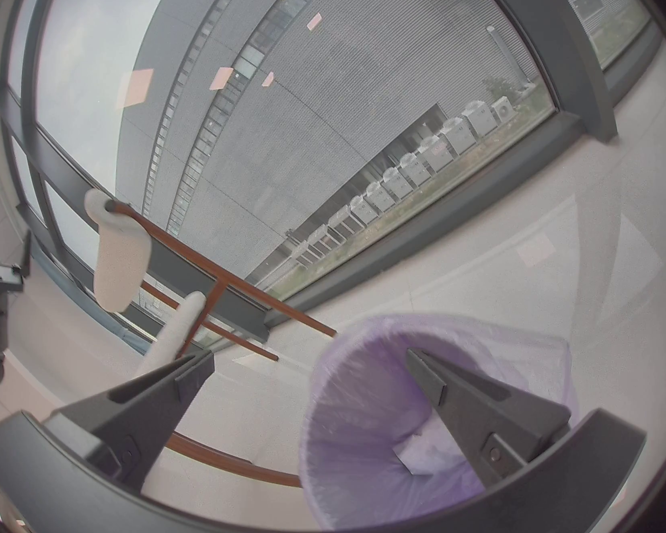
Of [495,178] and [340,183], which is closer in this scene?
[495,178]

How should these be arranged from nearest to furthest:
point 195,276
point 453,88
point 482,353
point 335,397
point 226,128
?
point 482,353
point 335,397
point 453,88
point 226,128
point 195,276

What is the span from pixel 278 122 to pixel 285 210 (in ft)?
0.940

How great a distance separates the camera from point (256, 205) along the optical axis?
0.667 meters

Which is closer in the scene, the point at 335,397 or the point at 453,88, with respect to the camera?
the point at 335,397

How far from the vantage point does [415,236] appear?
0.549m

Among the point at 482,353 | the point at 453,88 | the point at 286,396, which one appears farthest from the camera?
the point at 286,396

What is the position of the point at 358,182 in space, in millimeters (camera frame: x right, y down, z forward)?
(77, -240, 571)

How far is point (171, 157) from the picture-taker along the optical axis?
22.64 inches

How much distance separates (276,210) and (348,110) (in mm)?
391

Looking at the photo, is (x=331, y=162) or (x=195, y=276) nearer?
(x=331, y=162)

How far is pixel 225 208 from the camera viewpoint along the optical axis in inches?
27.68

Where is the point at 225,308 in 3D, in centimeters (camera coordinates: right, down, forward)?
(-49.1, 20.0, 87.5)

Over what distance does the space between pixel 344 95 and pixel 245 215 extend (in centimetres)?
52.2

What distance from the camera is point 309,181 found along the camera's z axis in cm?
58.4

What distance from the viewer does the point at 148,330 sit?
154.7 centimetres

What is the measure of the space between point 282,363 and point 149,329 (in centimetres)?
180.0

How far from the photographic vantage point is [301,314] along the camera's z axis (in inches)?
22.59

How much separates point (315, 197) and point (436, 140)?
0.385m

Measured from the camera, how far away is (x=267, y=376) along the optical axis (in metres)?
0.797

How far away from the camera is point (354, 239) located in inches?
27.78

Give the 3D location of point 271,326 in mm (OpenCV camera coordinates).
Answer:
(-306, 308, 1001)

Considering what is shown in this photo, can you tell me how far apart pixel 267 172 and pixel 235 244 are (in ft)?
1.264
